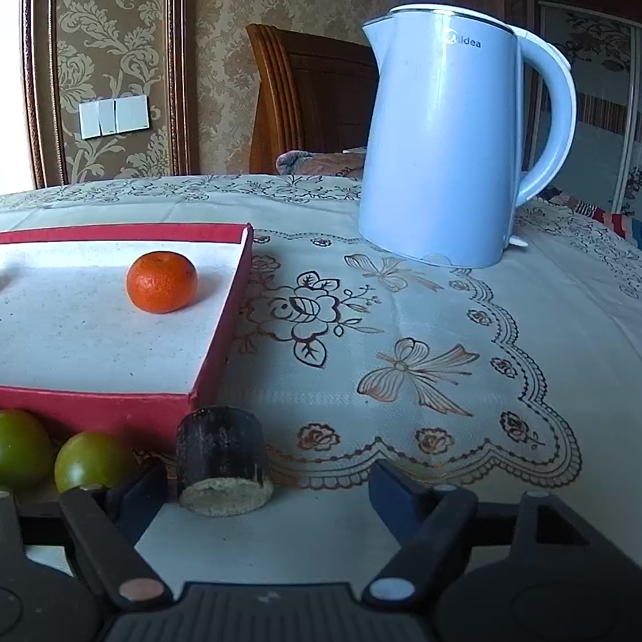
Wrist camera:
Q1. Need to know the nearer one: the orange located at column 160, row 278 or the kettle.
a: the kettle b: the orange
A1. b

Q2. For my lab report, what is the width of the orange located at column 160, row 278?
a: 3.2 in b: 0.6 in c: 1.8 in d: 1.0 in
A2. c

Q3. Checking: how far is the kettle located at column 443, row 182 from the orange located at column 160, row 278?
a: 9.5 in b: 19.4 in
A3. a

